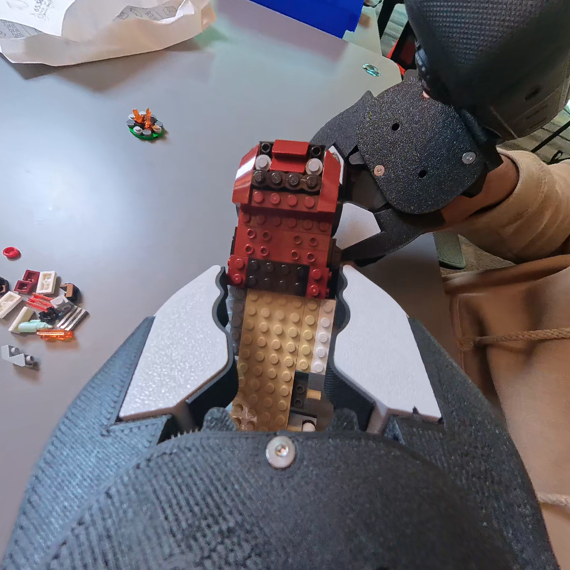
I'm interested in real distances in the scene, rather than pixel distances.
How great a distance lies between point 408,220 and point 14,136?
1.070 feet

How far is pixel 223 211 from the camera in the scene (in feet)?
0.776

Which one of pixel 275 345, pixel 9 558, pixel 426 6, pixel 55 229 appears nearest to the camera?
pixel 9 558

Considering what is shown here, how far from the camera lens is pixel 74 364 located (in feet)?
0.513

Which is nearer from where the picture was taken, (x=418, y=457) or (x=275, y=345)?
(x=418, y=457)

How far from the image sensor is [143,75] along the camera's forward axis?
0.930 ft

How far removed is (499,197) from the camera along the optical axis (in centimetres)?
19.0

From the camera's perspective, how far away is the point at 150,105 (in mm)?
267

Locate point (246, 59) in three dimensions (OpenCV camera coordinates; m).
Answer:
(-0.056, -0.328, 0.355)

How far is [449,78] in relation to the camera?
0.065 m

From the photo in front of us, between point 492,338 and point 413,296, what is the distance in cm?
7.3

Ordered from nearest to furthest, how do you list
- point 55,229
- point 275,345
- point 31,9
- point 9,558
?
point 9,558, point 275,345, point 55,229, point 31,9

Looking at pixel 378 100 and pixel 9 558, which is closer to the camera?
pixel 9 558

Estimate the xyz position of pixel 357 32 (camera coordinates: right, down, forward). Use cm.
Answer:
(16.4, -57.9, 56.2)

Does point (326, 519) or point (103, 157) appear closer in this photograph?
point (326, 519)

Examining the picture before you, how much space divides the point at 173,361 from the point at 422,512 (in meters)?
0.067

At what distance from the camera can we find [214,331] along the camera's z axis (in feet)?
0.274

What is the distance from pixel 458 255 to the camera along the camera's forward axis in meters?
0.430

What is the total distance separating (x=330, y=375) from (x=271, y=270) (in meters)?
0.064

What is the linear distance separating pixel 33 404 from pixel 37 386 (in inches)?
0.39

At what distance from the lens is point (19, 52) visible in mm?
230

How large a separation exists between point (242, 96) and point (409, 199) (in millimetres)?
293

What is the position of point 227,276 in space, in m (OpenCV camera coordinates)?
(-0.031, -0.005, 0.129)
